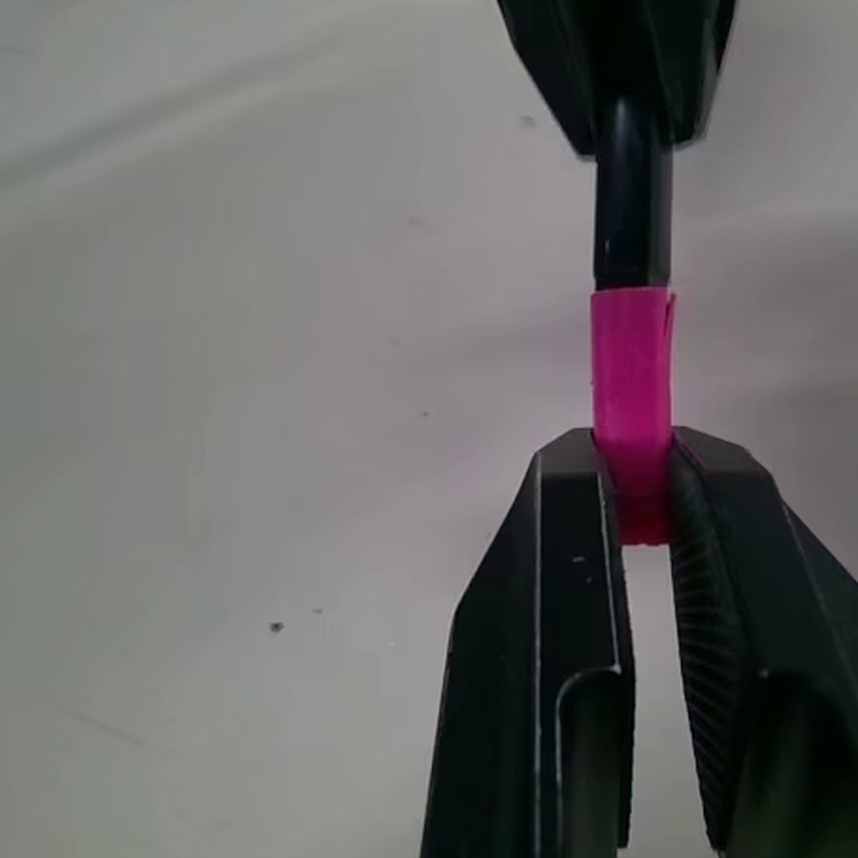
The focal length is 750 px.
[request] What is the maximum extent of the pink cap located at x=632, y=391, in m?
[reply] around 0.032 m
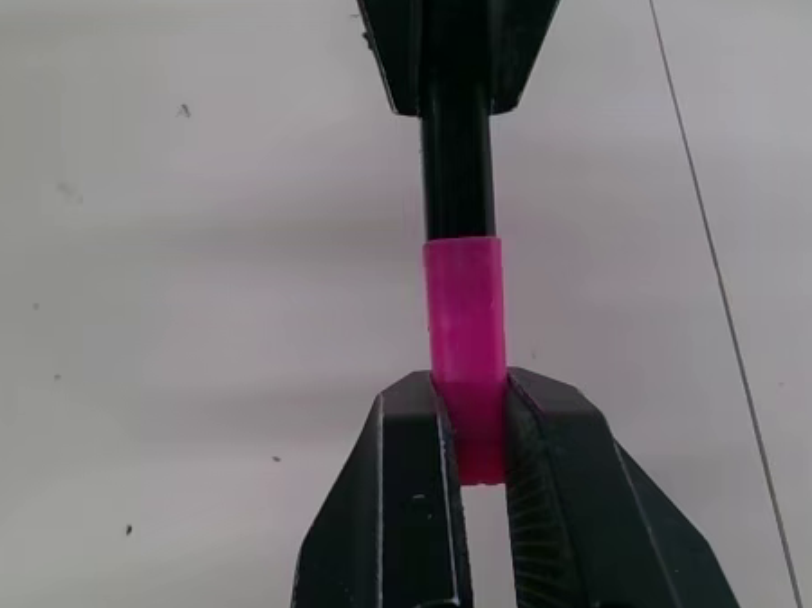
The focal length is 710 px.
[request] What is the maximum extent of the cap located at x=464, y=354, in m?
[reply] around 0.032 m
